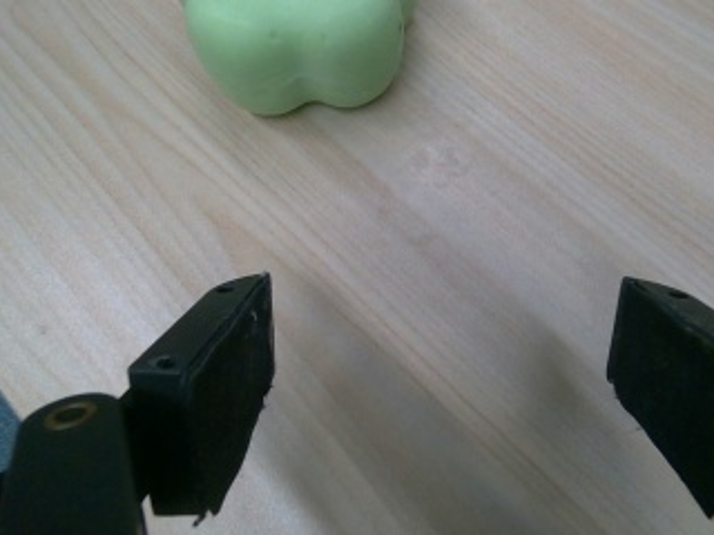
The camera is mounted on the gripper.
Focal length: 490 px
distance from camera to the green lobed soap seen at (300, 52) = 0.12 meters
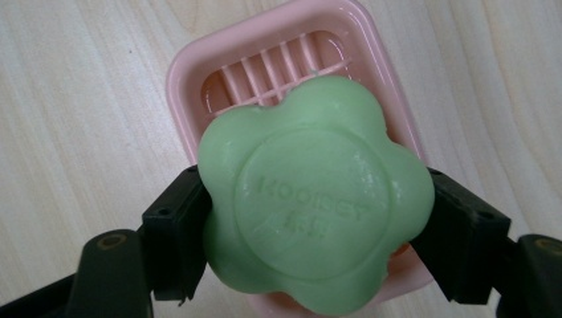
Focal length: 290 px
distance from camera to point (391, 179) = 0.07 meters
